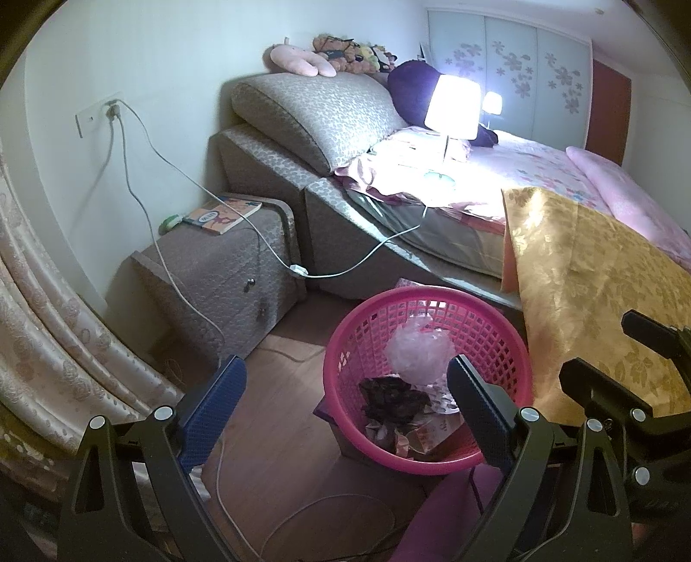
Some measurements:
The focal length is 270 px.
**Question:** Which of these is closer to the viewer: the point at [136, 363] or the point at [327, 319]?
**Answer:** The point at [136, 363].

**Question:** Estimate depth: the point at [207, 217]. (in metres)
**Answer:** 0.776 metres.

**Question:** So how far away from us is the point at [388, 475] in this picture (metres)?
**Answer:** 0.584 metres.

**Question:** What's the depth to the point at [274, 391] (metres)?
**Answer:** 0.789 metres.

**Question:** Any idea how far the point at [502, 127] is from the point at [388, 475] (metres)?
**Answer:** 3.682 metres.

